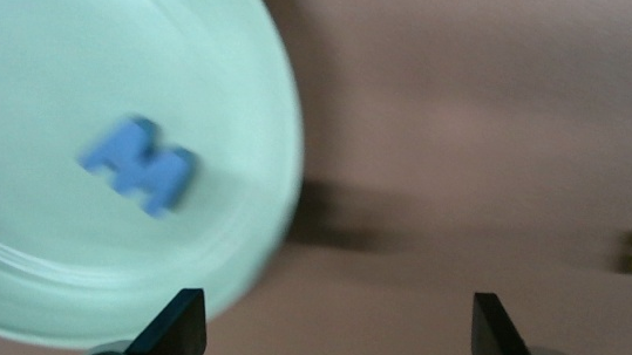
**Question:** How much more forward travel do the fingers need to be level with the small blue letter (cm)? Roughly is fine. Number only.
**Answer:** 2

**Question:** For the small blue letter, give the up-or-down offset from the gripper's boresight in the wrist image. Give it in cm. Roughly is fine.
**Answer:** 6 up

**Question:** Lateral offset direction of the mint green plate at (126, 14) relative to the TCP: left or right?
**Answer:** left

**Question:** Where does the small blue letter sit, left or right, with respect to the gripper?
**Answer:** left

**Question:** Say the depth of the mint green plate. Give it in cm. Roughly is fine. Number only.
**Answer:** 17

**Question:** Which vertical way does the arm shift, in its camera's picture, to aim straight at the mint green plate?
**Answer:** up

